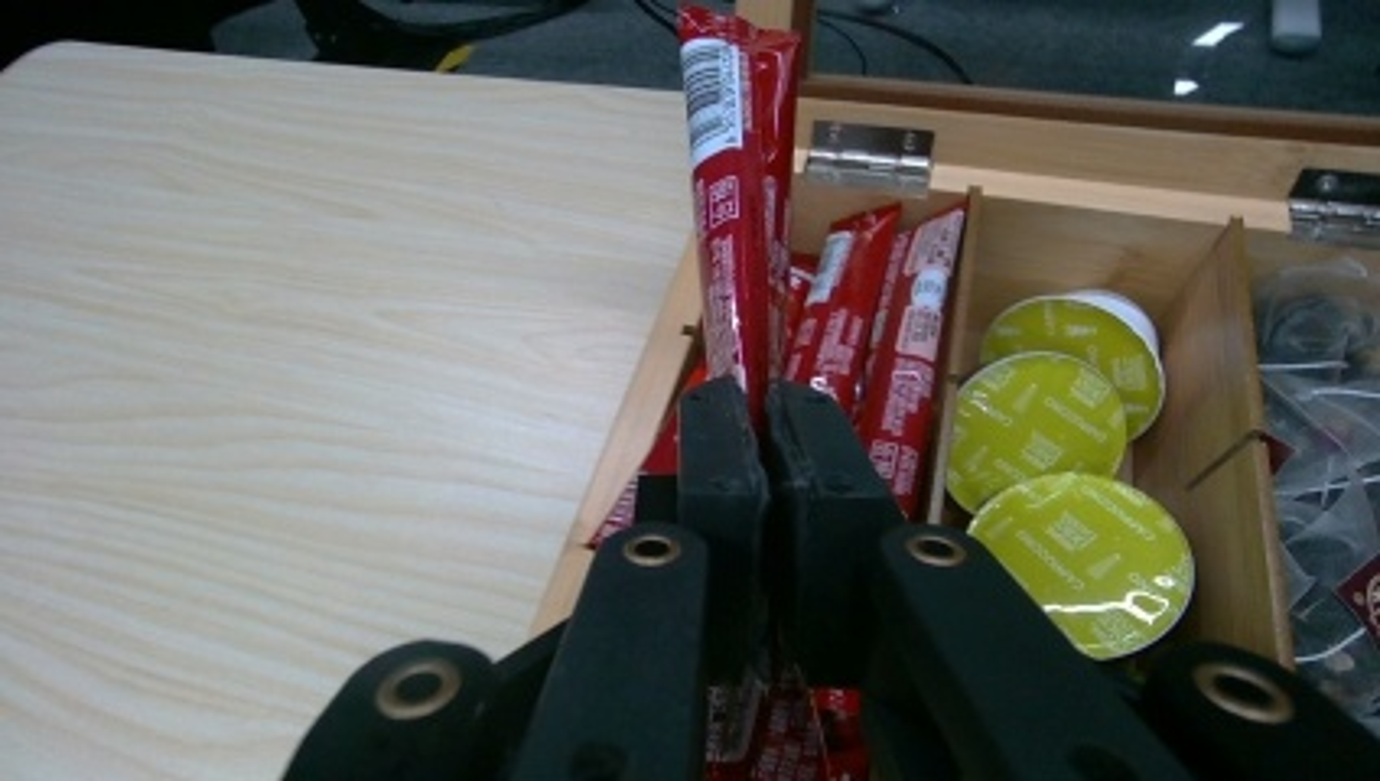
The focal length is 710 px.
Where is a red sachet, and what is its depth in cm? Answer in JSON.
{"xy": [903, 372], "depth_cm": 18.2}
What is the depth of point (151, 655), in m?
0.243
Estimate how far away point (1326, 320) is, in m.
0.194
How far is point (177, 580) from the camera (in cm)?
25.8
